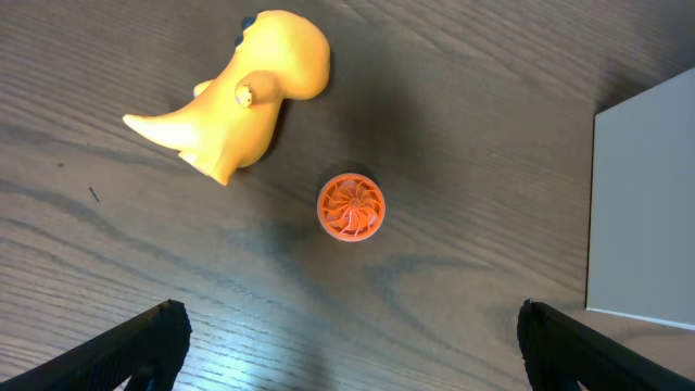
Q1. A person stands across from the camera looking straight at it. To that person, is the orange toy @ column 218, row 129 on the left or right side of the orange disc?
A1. right

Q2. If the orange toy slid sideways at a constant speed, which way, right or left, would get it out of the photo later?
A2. right

